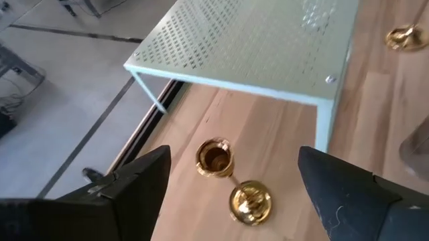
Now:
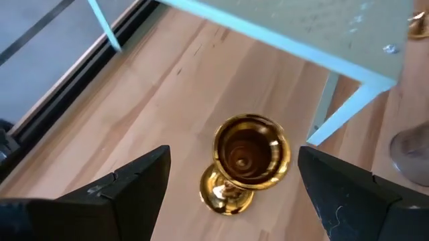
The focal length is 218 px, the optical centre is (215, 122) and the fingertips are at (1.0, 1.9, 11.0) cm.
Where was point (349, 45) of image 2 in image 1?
[297, 82]
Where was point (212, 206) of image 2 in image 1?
[240, 220]
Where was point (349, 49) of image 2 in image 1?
[298, 85]
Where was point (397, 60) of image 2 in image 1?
[335, 85]
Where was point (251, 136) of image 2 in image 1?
[220, 151]
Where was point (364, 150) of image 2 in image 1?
[373, 160]
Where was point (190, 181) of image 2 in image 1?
[221, 206]
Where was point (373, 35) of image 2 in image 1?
[318, 72]
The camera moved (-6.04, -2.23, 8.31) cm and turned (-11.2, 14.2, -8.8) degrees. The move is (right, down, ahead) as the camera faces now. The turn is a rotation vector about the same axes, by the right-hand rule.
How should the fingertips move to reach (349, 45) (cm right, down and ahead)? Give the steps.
Match in image 1: (297, 82)
Lens distortion: small
With the camera's turn undone = (297, 82) rotated by (11.2, -14.2, 8.8) degrees = (250, 49)
Shift in x = 250 - 349 = -99 px
Pixels from centre = 250 - 215 = 35 px
Depth = (focal length * move right - pixels from centre * move ahead) / shift = (218 * (-6.04) - 35 * 8.31) / (-99) = (-1316.72 - 290.85) / (-99) = -1607.57 / (-99) = 16.2 cm
Right of the camera: about 10.0 cm
Down from the camera: about -5.9 cm
From the fingertips = (right, down, depth) - fingertips = (10.0, -5.9, 16.2) - (1.0, 1.9, 11.0) = (9.0, -7.8, 5.2) cm
Is that point where the fingertips would close? no
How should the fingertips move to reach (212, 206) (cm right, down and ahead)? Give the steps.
Match in image 1: (240, 220)
Lens distortion: small
With the camera's turn undone = (240, 220) rotated by (11.2, -14.2, 8.8) degrees = (175, 171)
Shift in x = 175 - 212 = -37 px
Pixels from centre = 175 - 215 = -40 px
Depth = (focal length * move right - pixels from centre * move ahead) / shift = (218 * (-6.04) - (-40) * 8.31) / (-37) = (-1316.72 - (-332.4)) / (-37) = -984.32 / (-37) = 26.6 cm
Right of the camera = (x - centre x) * depth / focal length = (212 - 215) * 26.6 / 218 = -0.4 cm
Down from the camera = (y - centre y) * depth / focal length = (206 - 122) * 26.6 / 218 = 10.2 cm
From the fingertips = (right, down, depth) - fingertips = (-0.4, 10.2, 26.6) - (1.0, 1.9, 11.0) = (-1.4, 8.3, 15.6) cm
Is that point where the fingertips would close? no
